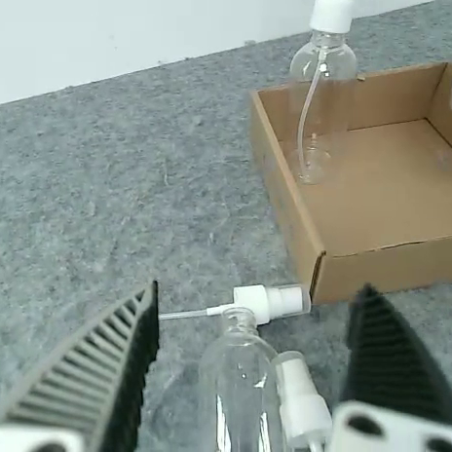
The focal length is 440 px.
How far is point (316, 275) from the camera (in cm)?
26.0
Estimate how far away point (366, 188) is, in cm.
35.2
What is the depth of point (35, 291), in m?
0.308
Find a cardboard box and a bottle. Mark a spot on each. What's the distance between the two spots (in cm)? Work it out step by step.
Cardboard box: pixel (416, 208), depth ≈ 33.7 cm
Bottle: pixel (322, 67), depth ≈ 29.8 cm
Offset in the image plane ≈ 12.4 cm
Depth offset = 33.7 − 29.8 = 3.9 cm
Straight-line distance = √(offset in the image plane² + depth offset²) = √(12.4² + 3.9²) = 13.0 cm
